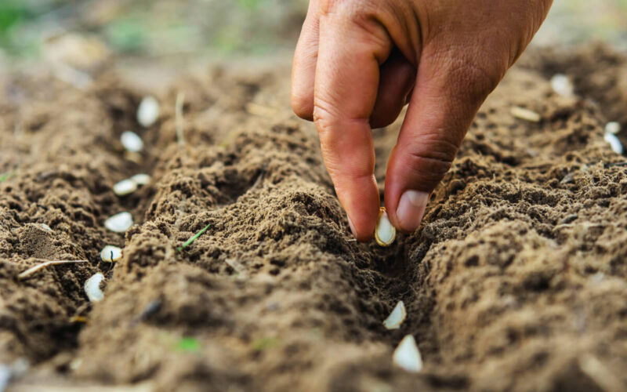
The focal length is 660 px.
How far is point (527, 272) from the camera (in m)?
0.187
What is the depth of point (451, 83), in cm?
21.6
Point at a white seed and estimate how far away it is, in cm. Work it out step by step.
Pixel: (384, 230)
Endpoints: (382, 207), (386, 245)
Size in the image = √((386 - 382)² + (245 - 207)²) = 38 px
True size ≈ 1.4 cm
Depth = focal length × true size / size in the image = 660 × 1.4 / 38 = 24.3 cm
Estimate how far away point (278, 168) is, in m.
0.267
